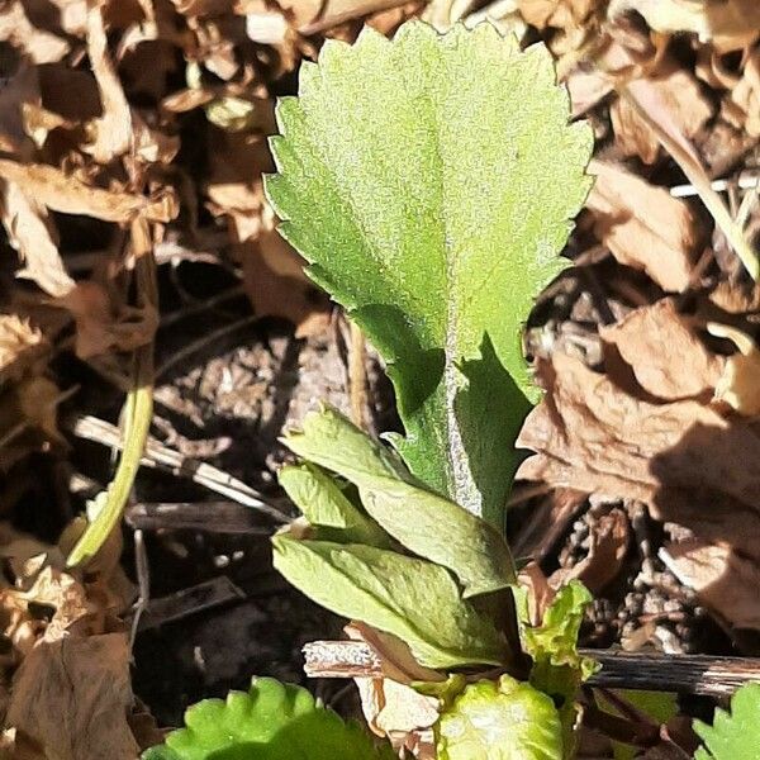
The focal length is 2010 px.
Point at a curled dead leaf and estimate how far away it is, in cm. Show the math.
Pixel: (109, 96)
Edges: (95, 5), (113, 158)
Span in pixels = sqrt((113 - 95)**2 + (158 - 5)**2) = 154 px
True span ~ 1.7 cm
Depth = focal length * true span / span in pixels = 2010 * 1.7 / 154 = 22.2 cm
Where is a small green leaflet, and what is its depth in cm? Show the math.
Pixel: (437, 227)
Edges: (411, 22), (475, 512)
Span in pixels = sqrt((475 - 411)**2 + (512 - 22)**2) = 494 px
True span ~ 4.4 cm
Depth = focal length * true span / span in pixels = 2010 * 4.4 / 494 = 17.9 cm
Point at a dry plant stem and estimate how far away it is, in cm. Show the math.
Pixel: (131, 409)
Edges: (88, 559), (146, 219)
Span in pixels = sqrt((146 - 88)**2 + (559 - 219)**2) = 345 px
True span ~ 3.8 cm
Depth = focal length * true span / span in pixels = 2010 * 3.8 / 345 = 22.1 cm
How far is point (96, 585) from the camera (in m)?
0.213
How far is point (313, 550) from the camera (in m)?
0.163
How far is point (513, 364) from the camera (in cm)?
17.7
